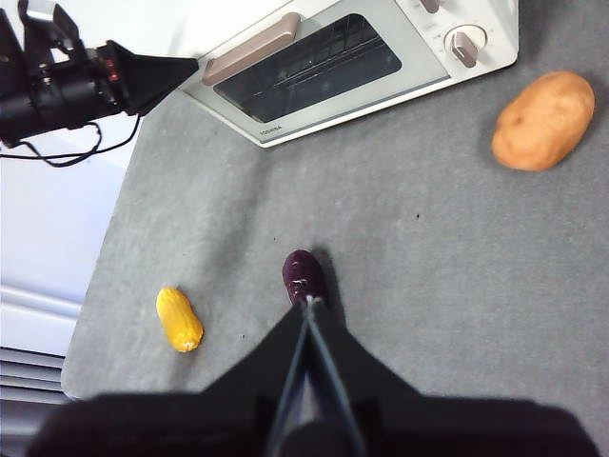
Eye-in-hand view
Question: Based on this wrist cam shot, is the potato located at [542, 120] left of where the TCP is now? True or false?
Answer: False

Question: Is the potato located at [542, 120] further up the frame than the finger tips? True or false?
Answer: True

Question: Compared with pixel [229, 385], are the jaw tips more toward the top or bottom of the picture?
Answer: Top

